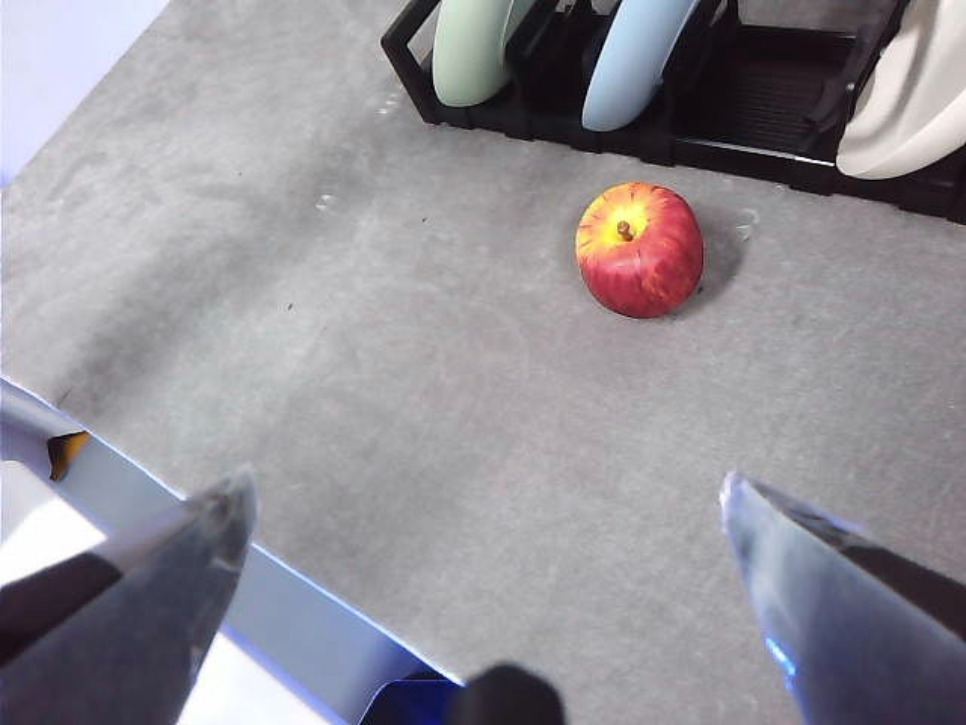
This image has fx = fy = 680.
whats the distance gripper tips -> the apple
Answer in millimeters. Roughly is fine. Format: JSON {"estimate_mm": 251}
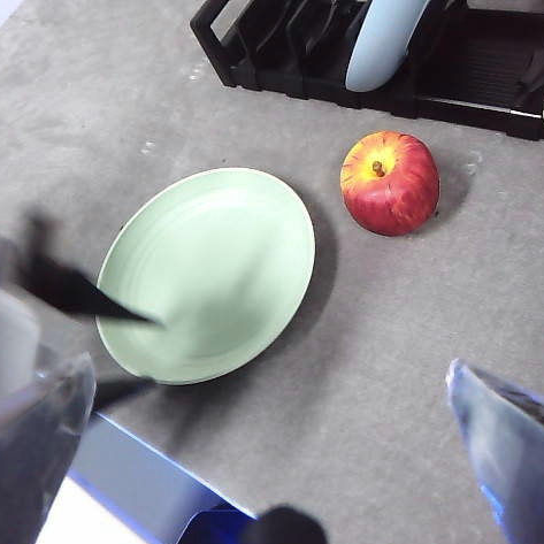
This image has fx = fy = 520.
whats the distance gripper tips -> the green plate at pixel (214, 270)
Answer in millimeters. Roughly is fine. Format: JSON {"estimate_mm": 323}
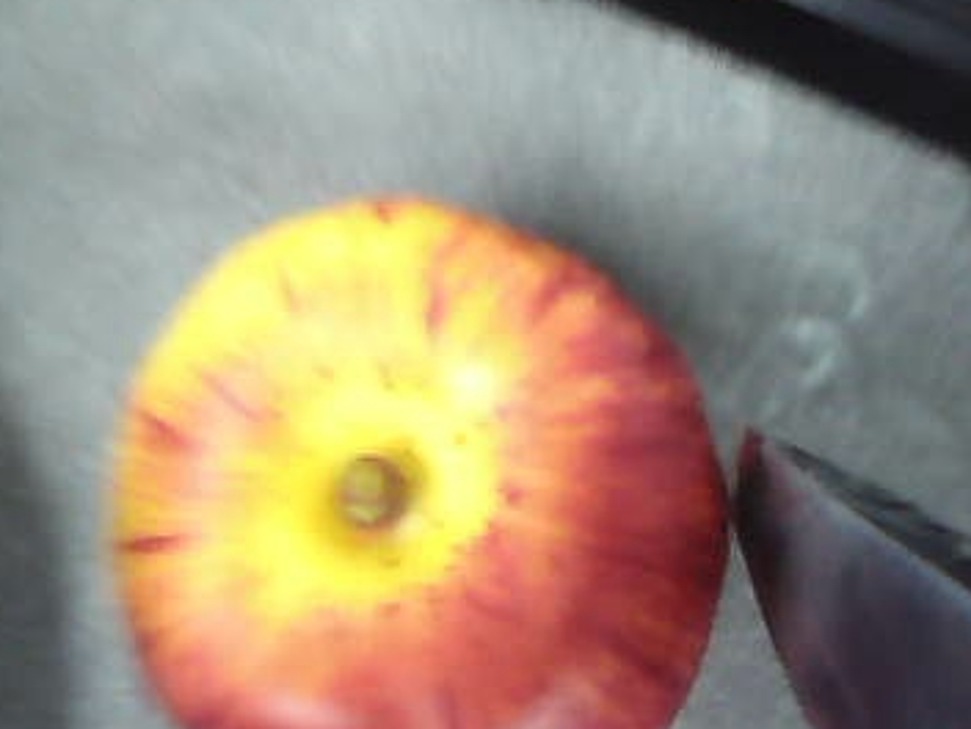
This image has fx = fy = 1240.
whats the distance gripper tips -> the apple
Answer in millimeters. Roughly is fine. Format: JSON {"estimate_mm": 16}
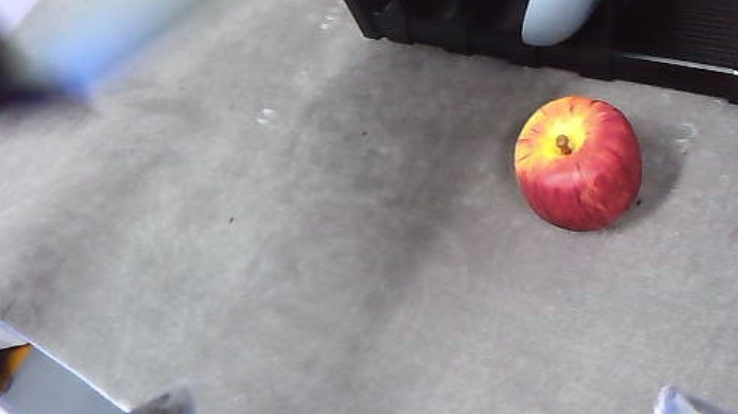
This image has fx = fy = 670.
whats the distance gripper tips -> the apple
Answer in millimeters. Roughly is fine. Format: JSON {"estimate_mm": 251}
